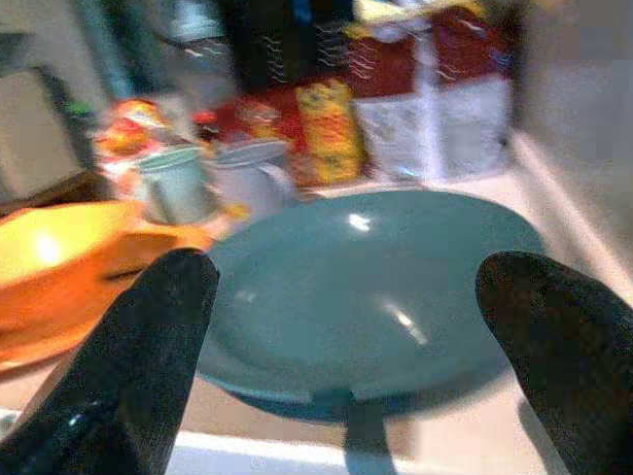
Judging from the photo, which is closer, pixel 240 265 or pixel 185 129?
pixel 240 265

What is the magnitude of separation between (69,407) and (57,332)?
11.68 inches

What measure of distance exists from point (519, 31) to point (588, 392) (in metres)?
0.41

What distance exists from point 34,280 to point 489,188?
1.267 ft

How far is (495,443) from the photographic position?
168 mm

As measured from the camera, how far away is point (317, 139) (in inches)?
19.00

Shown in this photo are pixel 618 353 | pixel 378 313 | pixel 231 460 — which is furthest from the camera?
pixel 378 313

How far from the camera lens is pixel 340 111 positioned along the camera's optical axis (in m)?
0.47

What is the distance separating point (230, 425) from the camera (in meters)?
0.20

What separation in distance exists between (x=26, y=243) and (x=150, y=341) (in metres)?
0.41

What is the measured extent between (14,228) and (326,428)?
0.38 metres

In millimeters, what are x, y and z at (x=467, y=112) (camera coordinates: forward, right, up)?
(407, 148, 122)

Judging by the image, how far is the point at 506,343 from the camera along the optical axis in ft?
0.30

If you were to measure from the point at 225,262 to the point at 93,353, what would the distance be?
0.26m

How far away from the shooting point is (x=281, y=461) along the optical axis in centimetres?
18.0

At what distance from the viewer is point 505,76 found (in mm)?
387

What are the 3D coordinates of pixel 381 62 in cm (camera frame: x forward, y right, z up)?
(42.1, 6.5, 17.7)

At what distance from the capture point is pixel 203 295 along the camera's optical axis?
0.09 meters

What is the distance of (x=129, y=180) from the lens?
22.44 inches

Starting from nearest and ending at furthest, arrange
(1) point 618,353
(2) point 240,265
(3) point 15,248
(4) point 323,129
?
(1) point 618,353 < (2) point 240,265 < (3) point 15,248 < (4) point 323,129

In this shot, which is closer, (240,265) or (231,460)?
(231,460)

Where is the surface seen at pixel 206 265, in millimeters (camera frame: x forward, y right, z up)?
(95, -25, -6)

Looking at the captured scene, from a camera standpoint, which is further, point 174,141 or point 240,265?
point 174,141
